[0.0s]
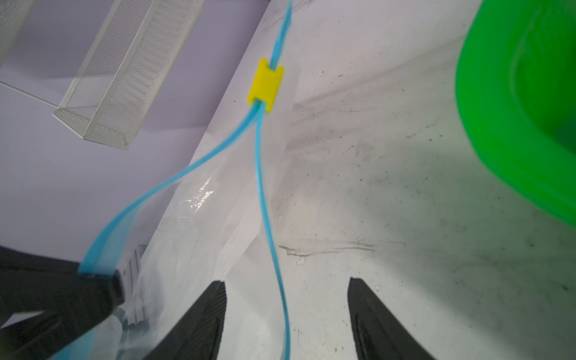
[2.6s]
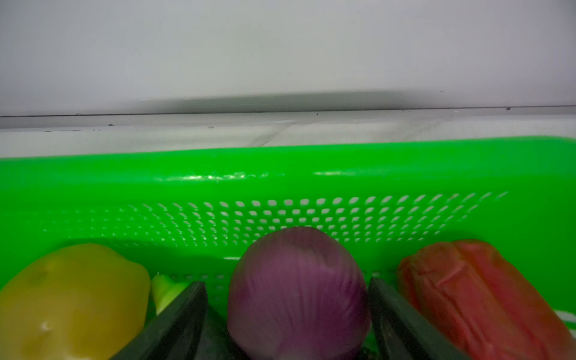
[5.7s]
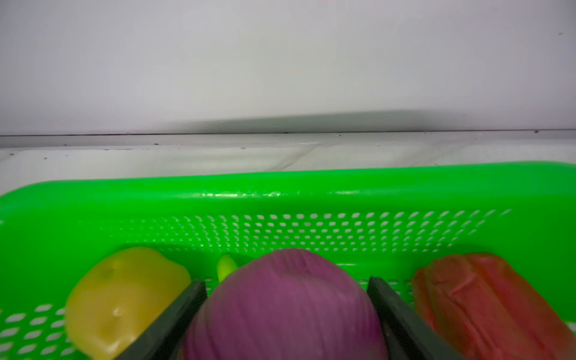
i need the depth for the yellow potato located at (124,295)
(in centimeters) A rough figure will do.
13 centimetres

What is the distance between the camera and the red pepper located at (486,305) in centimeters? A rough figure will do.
11 centimetres

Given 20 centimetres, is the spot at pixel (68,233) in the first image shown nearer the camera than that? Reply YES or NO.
NO

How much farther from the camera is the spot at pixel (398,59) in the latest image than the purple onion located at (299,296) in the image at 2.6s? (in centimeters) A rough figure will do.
6 centimetres

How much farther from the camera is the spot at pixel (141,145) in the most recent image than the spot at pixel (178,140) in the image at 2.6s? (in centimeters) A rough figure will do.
4 centimetres

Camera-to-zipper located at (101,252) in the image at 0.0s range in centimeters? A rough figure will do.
8 centimetres

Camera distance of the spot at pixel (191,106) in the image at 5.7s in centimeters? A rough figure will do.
21 centimetres

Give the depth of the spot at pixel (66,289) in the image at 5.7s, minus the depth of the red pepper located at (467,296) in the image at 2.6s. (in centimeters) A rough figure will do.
6 centimetres

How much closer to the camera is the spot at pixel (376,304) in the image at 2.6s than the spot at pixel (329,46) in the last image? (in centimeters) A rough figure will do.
6 centimetres

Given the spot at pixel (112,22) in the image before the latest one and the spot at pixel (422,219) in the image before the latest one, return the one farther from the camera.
the spot at pixel (112,22) in the image before the latest one

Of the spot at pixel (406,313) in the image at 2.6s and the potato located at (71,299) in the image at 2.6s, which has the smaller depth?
the spot at pixel (406,313) in the image at 2.6s

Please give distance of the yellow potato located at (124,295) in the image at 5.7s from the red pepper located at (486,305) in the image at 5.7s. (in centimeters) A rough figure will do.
21 centimetres

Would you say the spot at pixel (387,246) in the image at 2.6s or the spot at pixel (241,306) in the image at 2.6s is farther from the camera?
the spot at pixel (387,246) in the image at 2.6s

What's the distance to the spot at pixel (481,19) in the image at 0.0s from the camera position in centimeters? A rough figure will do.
8 centimetres

